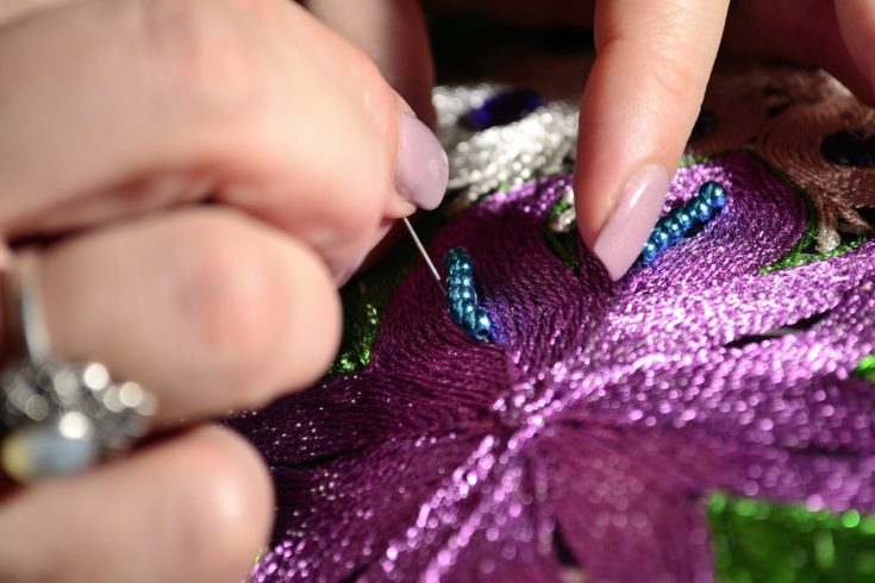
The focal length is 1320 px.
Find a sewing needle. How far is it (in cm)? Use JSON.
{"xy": [424, 252], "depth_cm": 12.9}
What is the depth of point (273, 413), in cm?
12.7
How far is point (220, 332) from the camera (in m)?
0.097
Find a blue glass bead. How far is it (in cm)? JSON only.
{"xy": [502, 110], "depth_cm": 16.9}
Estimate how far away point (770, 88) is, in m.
0.158
